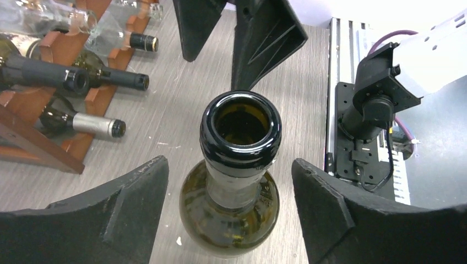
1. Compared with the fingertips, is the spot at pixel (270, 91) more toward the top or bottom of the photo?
Top.
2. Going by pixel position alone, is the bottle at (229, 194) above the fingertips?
No.
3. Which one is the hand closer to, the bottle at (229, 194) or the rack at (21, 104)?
The bottle.
